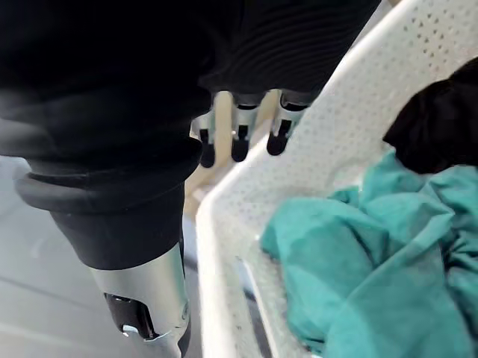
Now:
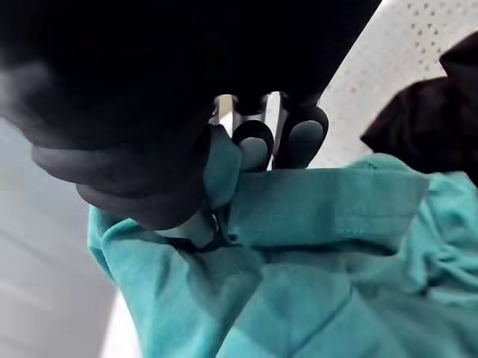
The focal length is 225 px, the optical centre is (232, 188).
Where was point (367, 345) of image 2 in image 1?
out of view
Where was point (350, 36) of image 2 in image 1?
on the gripper
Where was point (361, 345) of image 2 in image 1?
out of view
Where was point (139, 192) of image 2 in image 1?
on the gripper
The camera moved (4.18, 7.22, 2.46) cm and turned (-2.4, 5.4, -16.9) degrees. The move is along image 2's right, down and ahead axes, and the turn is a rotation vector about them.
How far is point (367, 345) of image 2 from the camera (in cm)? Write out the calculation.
Match in image 1: out of view, so can't triangulate
Depth ≈ 7.9 cm
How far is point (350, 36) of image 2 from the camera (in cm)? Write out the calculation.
Match in image 1: it moves with the camera, so can't triangulate
Depth ≈ 5.8 cm
